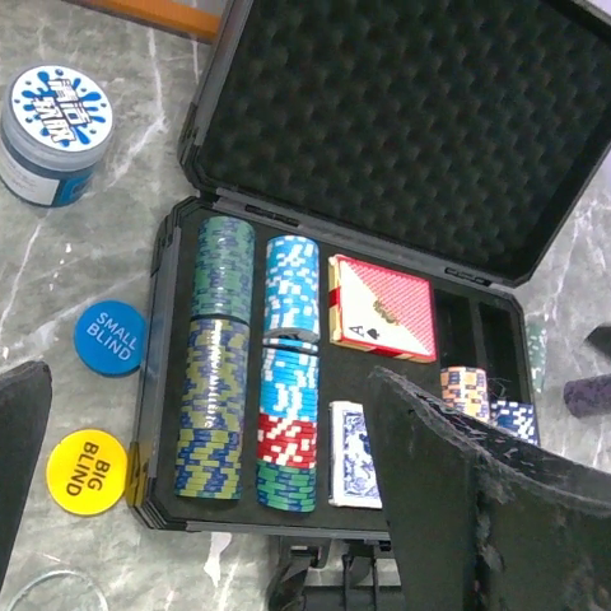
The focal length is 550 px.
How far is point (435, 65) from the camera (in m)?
0.394
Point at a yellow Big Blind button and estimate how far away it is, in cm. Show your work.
Location: (87, 461)
Opposite edges: (86, 429), (86, 514)
Size in pixels = 514 - 429 = 85 px
True size: about 5.0 cm
Depth = focal length * true size / size in pixels = 550 * 5.0 / 85 = 32.4 cm
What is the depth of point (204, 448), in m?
0.307
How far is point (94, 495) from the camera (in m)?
0.331
